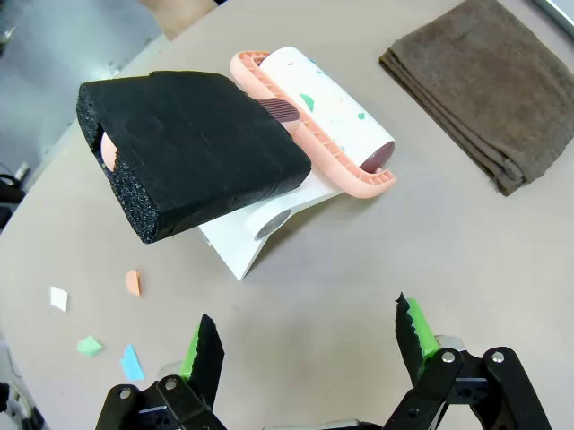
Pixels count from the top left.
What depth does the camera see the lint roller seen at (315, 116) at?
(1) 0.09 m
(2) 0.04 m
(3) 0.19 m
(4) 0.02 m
3
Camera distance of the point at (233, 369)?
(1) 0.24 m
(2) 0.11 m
1
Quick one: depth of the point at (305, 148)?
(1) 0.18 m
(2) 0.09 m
1
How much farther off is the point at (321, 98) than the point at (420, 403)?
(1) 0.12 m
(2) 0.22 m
1
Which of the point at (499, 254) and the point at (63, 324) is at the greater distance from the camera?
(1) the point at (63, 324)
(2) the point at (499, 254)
1
